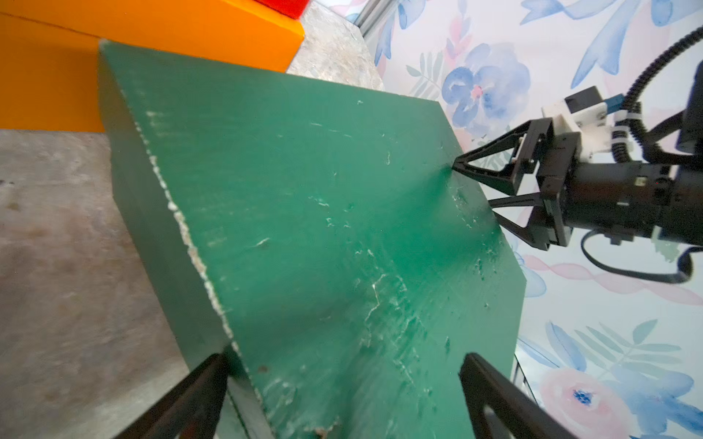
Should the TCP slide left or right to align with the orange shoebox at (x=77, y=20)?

left

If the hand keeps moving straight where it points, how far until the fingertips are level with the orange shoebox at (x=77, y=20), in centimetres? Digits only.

7.4

